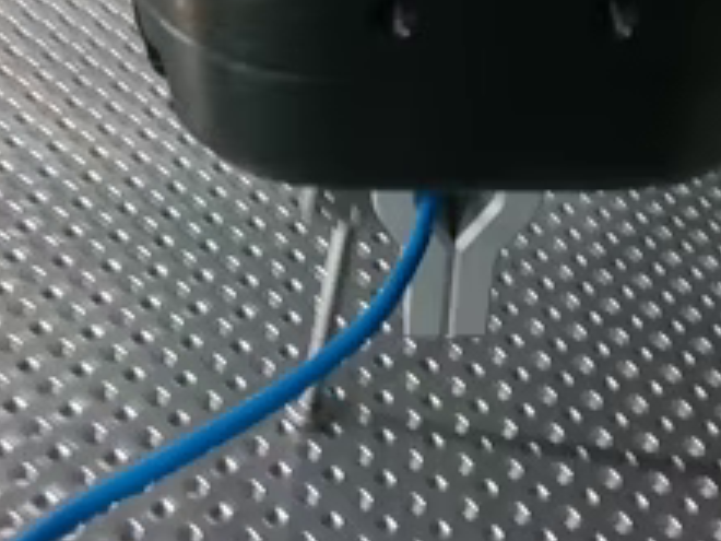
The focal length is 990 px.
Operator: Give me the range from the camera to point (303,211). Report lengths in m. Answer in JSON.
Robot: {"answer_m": 0.482}
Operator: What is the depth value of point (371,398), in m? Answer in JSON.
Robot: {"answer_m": 0.404}
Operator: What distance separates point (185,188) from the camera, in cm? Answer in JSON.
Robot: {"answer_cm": 48.2}
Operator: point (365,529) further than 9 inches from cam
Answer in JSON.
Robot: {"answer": true}
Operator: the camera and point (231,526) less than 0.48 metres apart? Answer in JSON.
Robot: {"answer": true}
